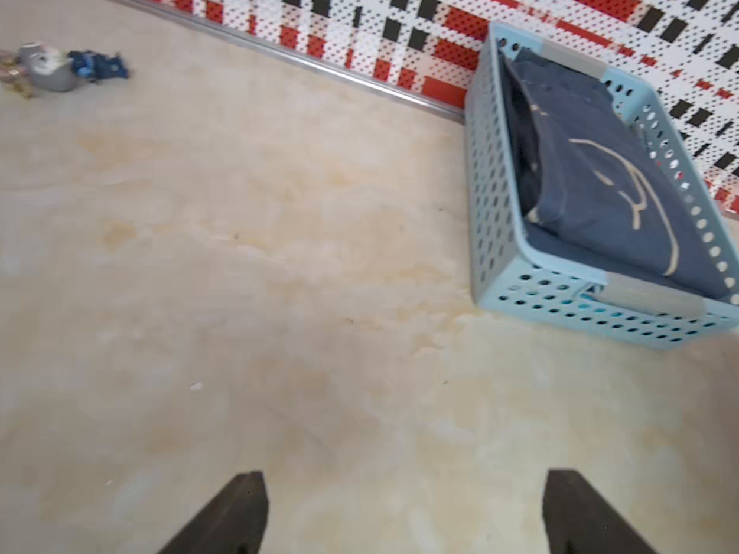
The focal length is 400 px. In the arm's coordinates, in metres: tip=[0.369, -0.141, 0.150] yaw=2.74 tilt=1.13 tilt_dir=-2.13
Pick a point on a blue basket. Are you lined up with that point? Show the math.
Blue basket: pixel (530, 284)
Spot straight below the gripper: (316, 540)
Gap right in the picture ≈ 0.125 m
Gap up in the picture ≈ 0.142 m
Picture right, in the arm's axes = (cos(yaw), sin(yaw)) = (cos(2.74), sin(2.74)) = (-0.920, 0.391)
Picture up, in the arm's axes = (-sin(yaw), cos(yaw)) = (-0.391, -0.920)
Move = gap right × picture right + gap up × picture up = 0.125 × (-0.920, 0.391) + 0.142 × (-0.391, -0.920) = (-0.171, -0.082) m
Target = tip + move = (0.369, -0.141) + (-0.171, -0.082) = (0.198, -0.223) m
Distance to move = √((-0.171)² + (-0.082)²) = 0.190 m
Lined up (within 0.02 m)? 0.190 ≥ 0.02, so no
